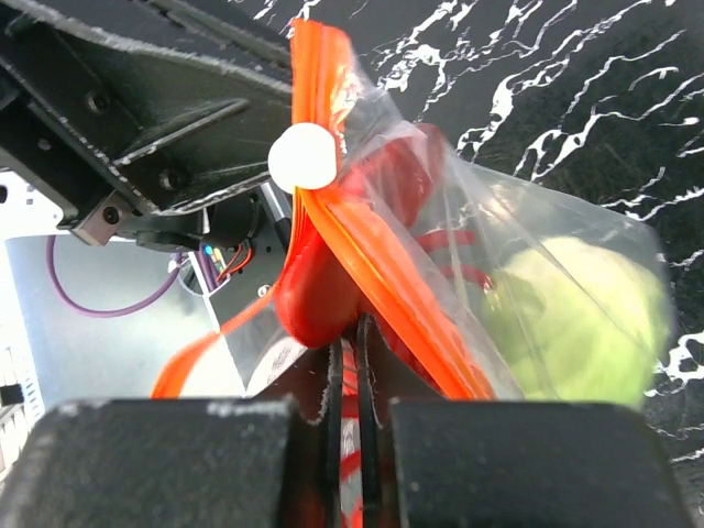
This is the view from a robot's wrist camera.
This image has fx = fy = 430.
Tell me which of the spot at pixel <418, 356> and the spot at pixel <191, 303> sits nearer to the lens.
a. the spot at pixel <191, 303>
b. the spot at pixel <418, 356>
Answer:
b.
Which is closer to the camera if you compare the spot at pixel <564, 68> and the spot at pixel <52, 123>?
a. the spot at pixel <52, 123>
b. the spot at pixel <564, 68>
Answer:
a.
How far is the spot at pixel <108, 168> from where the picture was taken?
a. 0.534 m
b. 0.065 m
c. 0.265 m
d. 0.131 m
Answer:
d.
